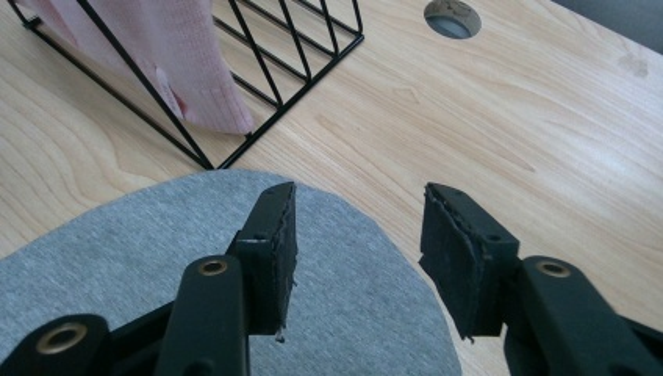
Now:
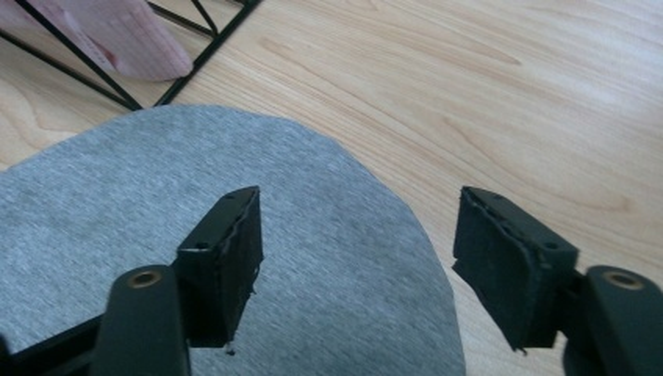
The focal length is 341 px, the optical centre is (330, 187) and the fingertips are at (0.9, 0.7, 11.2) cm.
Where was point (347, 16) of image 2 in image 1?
[393, 105]
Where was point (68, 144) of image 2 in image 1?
[148, 193]
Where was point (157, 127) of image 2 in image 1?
[225, 187]
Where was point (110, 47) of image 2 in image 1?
[188, 102]
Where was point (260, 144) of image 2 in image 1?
[311, 215]
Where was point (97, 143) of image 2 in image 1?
[173, 194]
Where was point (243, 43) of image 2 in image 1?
[302, 117]
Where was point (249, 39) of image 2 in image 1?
[308, 115]
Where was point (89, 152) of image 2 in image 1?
[165, 202]
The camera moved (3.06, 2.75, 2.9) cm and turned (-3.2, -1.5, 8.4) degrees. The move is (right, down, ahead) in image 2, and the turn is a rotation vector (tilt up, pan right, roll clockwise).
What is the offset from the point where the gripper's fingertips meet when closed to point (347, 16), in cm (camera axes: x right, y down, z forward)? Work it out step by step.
Same point in image 1: (393, 105)
Lens distortion: small
Corrected for the turn = (393, 105) rotated by (3.2, 1.5, -8.4) degrees = (389, 75)
Parallax in y = 75 - 16 = 59 px
Pixels from centre = 75 - 187 = -112 px
Depth = (focal length * move down - pixels from centre * move ahead) / parallax = (341 * 2.75 - (-112) * 2.9) / 59 = (937.75 - (-324.8)) / 59 = 1262.55 / 59 = 21.4 cm
Right of the camera = (x - centre x) * depth / focal length = (347 - 330) * 21.4 / 341 = 1.1 cm
Down from the camera = (y - centre y) * depth / focal length = (16 - 187) * 21.4 / 341 = -10.7 cm
Offset = (right, down, depth) - fingertips = (1.1, -10.7, 21.4) - (0.9, 0.7, 11.2) = (0.2, -11.4, 10.2) cm
Is that point where the fingertips would close? no
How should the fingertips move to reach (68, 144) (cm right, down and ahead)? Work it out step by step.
Same point in image 1: (148, 193)
Lens distortion: small
Corrected for the turn = (148, 193) rotated by (3.2, 1.5, -8.4) degrees = (161, 200)
Parallax in x = 161 - 68 = 93 px
Pixels from centre = 161 - 330 = -169 px
Depth = (focal length * move right - pixels from centre * move ahead) / parallax = (341 * 3.06 - (-169) * 2.9) / 93 = (1043.46 - (-490.1)) / 93 = 1533.56 / 93 = 16.5 cm
Right of the camera ~ -12.9 cm
Down from the camera ~ -2.1 cm
Offset = (right, down, depth) - fingertips = (-12.9, -2.1, 16.5) - (0.9, 0.7, 11.2) = (-13.8, -2.8, 5.3) cm
Is that point where the fingertips would close? no
